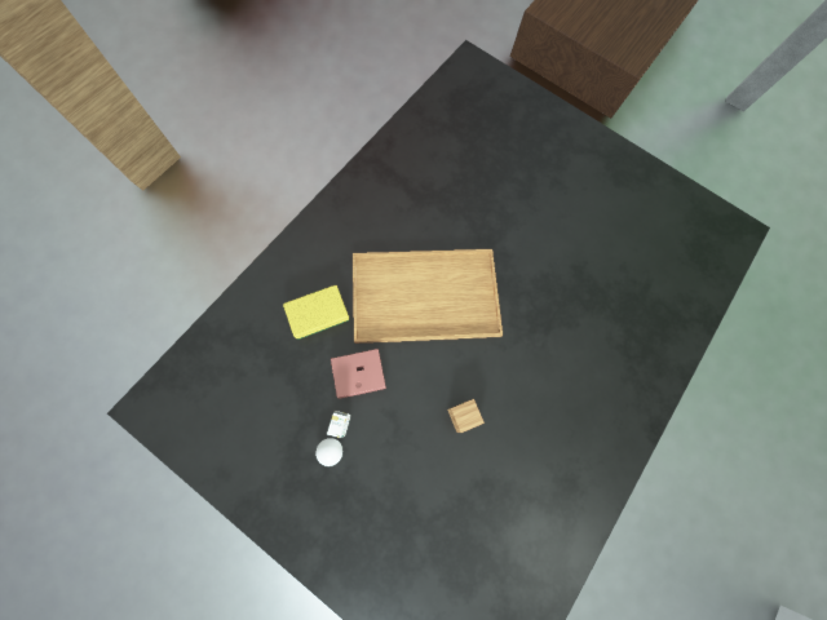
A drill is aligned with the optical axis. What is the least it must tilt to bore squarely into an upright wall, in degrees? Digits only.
73
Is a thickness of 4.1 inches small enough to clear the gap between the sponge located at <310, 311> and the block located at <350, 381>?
no
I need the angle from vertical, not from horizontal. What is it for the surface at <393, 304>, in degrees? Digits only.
90
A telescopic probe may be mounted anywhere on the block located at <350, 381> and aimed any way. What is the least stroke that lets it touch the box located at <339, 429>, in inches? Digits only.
0.9
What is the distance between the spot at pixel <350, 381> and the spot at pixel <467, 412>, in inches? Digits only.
8.0
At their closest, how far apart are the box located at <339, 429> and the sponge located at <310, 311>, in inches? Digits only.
5.8
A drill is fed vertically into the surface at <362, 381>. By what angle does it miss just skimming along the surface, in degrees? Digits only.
87
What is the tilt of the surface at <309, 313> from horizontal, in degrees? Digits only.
0
